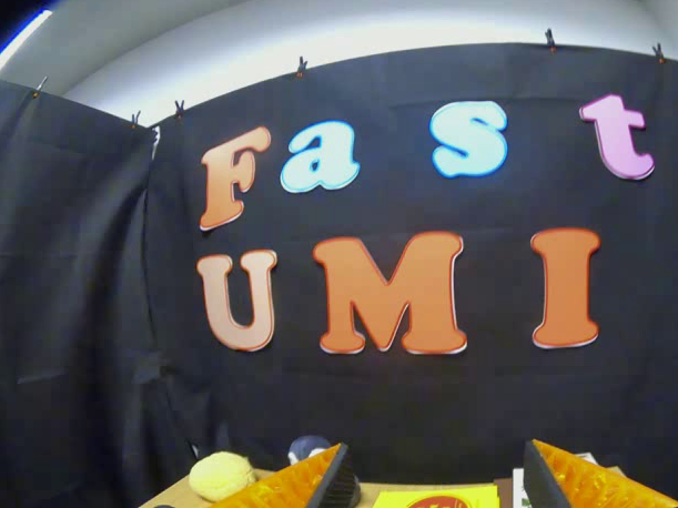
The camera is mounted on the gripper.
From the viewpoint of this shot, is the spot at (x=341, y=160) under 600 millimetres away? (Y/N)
N
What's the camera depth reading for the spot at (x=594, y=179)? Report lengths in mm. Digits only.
658
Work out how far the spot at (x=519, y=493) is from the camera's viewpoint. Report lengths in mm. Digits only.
468
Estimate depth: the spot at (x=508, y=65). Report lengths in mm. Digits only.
781
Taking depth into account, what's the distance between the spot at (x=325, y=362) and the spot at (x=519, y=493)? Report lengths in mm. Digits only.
577
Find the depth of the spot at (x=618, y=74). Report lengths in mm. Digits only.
651
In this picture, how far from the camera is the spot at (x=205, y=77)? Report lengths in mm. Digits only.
1452
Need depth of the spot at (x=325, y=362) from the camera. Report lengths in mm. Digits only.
885
